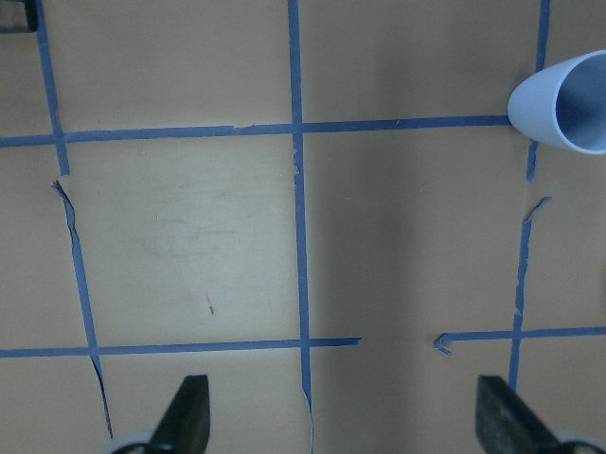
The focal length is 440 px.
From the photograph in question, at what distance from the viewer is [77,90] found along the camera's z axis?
43.0 cm

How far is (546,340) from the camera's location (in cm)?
49.9

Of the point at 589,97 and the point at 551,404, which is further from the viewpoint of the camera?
the point at 551,404

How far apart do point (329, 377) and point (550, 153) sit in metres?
0.340

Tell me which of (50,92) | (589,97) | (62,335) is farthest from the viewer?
(62,335)

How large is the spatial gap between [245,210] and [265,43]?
0.165 meters

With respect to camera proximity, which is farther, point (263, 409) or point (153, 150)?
point (263, 409)

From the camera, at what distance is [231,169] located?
1.475 feet

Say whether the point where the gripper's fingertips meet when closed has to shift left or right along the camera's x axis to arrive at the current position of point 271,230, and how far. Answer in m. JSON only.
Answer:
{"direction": "left", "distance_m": 0.049}

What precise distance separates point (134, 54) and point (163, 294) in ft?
0.813

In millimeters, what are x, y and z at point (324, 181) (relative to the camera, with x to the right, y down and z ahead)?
(19, -49, 453)

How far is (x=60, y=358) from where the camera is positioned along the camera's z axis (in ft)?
1.638

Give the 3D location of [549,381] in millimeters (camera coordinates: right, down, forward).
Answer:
(285, 179, 511)

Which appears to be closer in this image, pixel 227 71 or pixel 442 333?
pixel 227 71

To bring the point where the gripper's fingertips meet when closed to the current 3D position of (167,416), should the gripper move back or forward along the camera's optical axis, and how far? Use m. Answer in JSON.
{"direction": "back", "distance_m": 0.042}

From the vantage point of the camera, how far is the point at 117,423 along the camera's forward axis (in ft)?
1.706

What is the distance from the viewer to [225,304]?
485 mm

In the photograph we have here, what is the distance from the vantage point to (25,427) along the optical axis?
520 millimetres

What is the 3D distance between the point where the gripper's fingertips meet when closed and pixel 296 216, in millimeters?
311

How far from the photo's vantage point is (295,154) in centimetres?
44.7

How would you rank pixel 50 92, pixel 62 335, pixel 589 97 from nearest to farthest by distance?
pixel 589 97 < pixel 50 92 < pixel 62 335

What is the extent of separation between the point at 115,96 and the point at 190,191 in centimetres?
11.6

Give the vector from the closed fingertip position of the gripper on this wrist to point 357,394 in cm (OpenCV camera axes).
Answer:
(4.8, 13.7, 35.3)

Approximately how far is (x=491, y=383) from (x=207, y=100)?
0.377m

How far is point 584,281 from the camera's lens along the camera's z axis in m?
0.482

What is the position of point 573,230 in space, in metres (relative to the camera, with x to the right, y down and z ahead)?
(0.286, 0.002, 0.468)

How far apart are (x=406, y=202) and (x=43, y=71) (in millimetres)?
384
